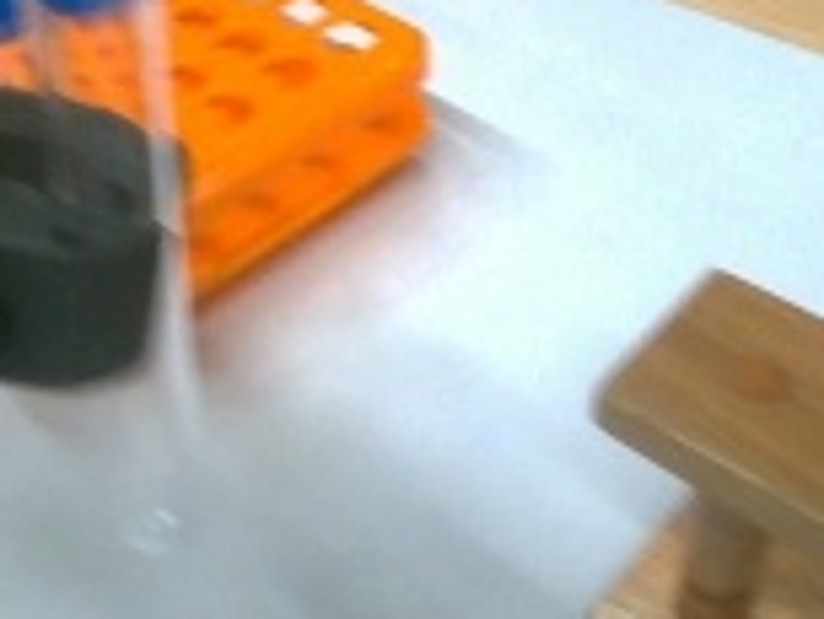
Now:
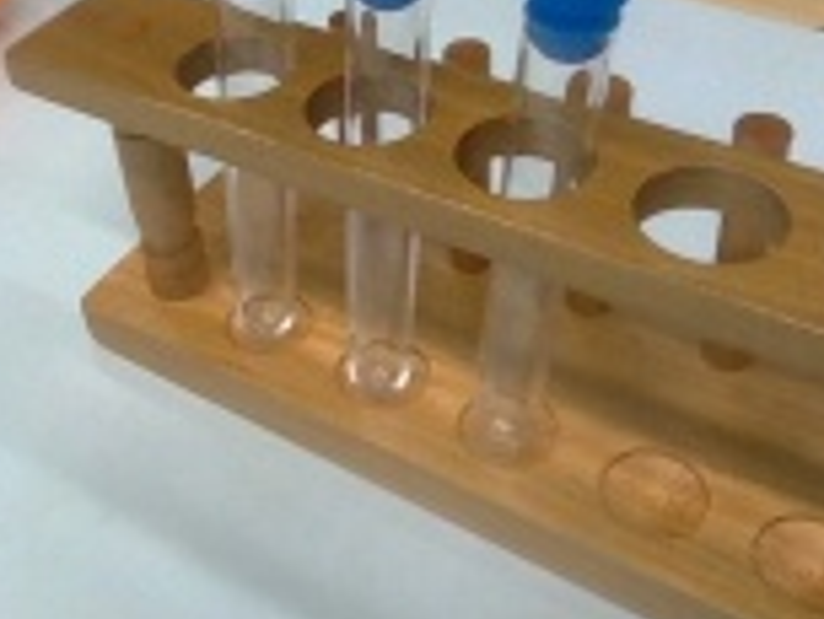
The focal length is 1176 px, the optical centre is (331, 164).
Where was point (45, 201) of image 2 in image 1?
[499, 425]
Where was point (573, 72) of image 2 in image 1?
out of view
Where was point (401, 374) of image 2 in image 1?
out of view
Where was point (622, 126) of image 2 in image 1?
out of view
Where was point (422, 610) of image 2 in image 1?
out of view
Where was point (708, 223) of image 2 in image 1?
out of view
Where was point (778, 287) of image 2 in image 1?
out of view
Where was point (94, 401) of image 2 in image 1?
out of view
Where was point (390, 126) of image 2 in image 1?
out of view
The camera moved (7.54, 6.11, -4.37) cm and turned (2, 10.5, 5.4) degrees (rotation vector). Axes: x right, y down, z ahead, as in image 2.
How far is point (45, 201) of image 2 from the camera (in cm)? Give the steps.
In image 1: (499, 425)
Lens distortion: small
Corrected for the turn = (499, 425) rotated by (-2, -10.5, -5.4) degrees = (309, 458)
Parallax in x = 309 - 45 = 264 px
Pixels from centre = 309 - 331 = -22 px
Depth = (focal length * move right - pixels from centre * move ahead) / parallax = (1176 * 7.54 - (-22) * (-4.37)) / 264 = (8867.04 - 96.14) / 264 = 8770.9 / 264 = 33.2 cm
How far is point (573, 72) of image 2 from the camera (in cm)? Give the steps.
In image 1: out of view, so can't triangulate
Depth by eye ≈ 17.5 cm
